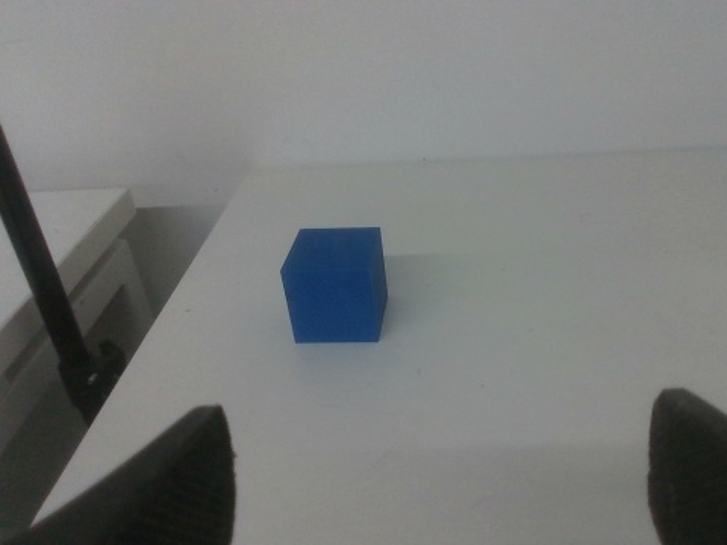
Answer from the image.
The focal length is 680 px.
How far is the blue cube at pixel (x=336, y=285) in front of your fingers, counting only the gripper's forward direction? 24.1 centimeters ahead.
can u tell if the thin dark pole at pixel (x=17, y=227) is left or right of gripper Left, that's it.
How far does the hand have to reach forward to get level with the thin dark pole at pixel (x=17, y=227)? Around 29.6 centimeters to go.
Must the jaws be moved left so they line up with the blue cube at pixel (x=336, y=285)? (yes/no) yes
